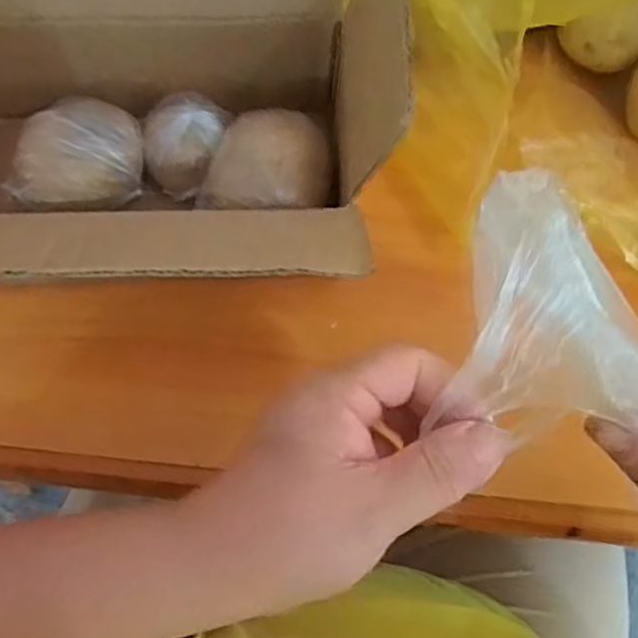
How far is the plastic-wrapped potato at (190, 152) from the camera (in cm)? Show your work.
Edges: (202, 95), (161, 191)
True span: about 5.7 cm
Apparent span = sqrt((202 - 161)^2 + (191 - 95)^2) = 104 px
Focal length: about 640 px
Depth = focal length * true span / apparent span = 640 * 5.7 / 104 = 35.1 cm
